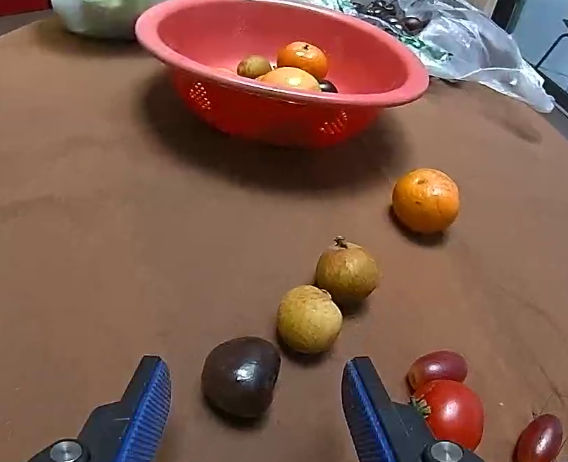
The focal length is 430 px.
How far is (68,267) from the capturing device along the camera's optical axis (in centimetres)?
17.9

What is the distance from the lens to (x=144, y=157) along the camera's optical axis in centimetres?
24.3

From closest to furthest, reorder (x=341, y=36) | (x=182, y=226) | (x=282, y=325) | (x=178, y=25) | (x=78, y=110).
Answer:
1. (x=282, y=325)
2. (x=182, y=226)
3. (x=78, y=110)
4. (x=178, y=25)
5. (x=341, y=36)

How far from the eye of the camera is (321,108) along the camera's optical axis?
8.87 inches

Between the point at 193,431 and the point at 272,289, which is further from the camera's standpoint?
the point at 272,289

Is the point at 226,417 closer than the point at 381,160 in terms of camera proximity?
Yes

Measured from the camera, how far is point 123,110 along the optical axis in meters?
0.28

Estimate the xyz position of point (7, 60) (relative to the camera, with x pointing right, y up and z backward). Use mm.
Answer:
(-245, 159, -315)

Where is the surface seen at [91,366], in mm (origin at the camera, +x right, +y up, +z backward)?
(-73, -51, -149)

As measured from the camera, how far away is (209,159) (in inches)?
9.86

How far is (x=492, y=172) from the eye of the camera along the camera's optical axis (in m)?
0.31

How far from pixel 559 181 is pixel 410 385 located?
0.28 meters

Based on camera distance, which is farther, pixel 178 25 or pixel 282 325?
pixel 178 25

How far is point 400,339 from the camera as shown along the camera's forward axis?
0.18 meters

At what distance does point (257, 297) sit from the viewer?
188mm

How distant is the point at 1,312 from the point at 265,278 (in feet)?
0.39

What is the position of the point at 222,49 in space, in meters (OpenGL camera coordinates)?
(-0.049, 0.149, -0.334)

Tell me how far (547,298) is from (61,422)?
0.840 ft

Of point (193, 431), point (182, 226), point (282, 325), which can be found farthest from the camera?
point (182, 226)

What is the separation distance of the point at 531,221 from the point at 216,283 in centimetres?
22.5

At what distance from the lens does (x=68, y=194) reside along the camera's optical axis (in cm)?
21.1

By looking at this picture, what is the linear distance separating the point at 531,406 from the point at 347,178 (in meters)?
0.17

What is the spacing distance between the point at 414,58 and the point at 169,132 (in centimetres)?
18.0
